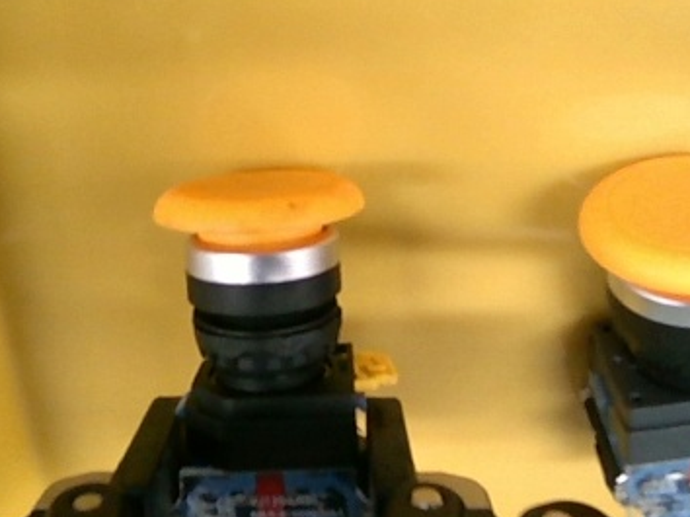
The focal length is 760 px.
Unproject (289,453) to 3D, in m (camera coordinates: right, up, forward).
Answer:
(-0.010, -0.035, 0.141)

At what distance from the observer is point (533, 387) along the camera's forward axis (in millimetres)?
193

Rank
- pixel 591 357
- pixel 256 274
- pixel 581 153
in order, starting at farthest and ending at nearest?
pixel 591 357
pixel 581 153
pixel 256 274

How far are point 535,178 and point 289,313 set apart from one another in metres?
0.062

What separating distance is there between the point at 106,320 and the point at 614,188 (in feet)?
0.389

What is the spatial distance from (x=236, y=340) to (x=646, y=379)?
0.286 ft

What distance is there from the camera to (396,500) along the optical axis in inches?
4.77

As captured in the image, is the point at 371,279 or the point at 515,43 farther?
the point at 371,279

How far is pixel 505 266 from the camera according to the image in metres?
0.173

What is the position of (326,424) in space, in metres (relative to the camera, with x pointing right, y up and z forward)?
(-0.004, -0.030, 0.141)

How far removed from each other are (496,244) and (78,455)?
12.4 cm

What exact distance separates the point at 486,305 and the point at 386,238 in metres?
0.030

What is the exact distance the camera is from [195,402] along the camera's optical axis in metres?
0.143

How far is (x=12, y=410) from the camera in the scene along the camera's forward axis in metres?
0.185

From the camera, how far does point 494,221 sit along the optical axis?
0.547 feet

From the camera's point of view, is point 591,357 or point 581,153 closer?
point 581,153

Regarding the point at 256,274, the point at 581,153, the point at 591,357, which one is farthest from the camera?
the point at 591,357

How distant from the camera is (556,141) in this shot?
6.16 inches

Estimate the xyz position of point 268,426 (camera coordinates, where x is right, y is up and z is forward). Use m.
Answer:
(-0.014, -0.030, 0.140)

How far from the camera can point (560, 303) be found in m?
0.179

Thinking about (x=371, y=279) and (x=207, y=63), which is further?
(x=371, y=279)

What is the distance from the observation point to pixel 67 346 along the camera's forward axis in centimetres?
18.3
